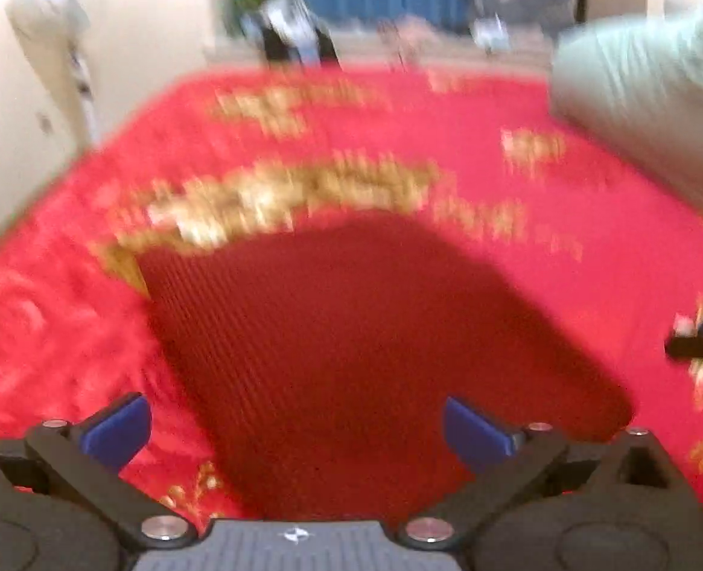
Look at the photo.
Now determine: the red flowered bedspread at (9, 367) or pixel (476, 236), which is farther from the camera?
pixel (476, 236)
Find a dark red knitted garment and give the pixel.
(359, 331)
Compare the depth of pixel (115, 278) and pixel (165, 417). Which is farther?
pixel (115, 278)
